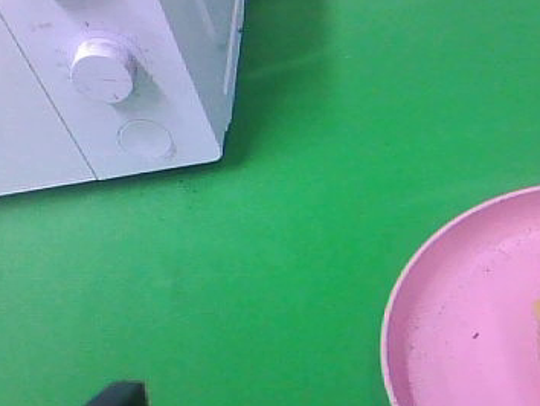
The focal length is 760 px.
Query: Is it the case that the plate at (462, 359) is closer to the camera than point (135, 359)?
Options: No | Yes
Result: Yes
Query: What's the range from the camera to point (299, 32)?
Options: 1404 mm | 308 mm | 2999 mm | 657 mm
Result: 657 mm
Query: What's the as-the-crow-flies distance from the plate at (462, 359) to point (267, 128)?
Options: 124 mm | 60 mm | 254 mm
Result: 254 mm
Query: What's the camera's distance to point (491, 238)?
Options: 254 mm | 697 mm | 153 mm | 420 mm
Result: 420 mm
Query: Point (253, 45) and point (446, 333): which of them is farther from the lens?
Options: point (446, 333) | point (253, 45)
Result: point (253, 45)
